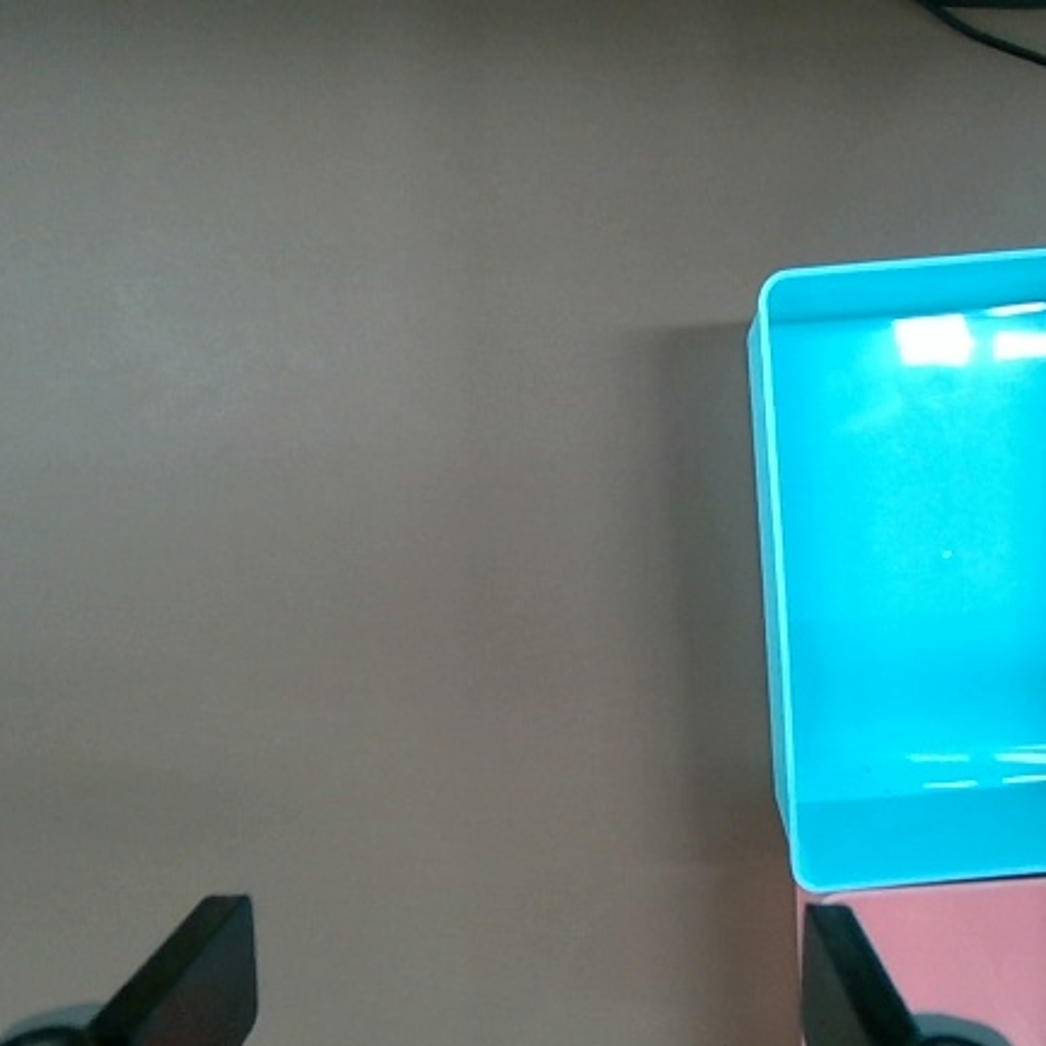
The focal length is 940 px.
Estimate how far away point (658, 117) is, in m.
0.537
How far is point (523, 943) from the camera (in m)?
0.600
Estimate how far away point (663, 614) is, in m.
0.573
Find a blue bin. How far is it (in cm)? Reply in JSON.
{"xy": [1003, 440], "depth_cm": 56.0}
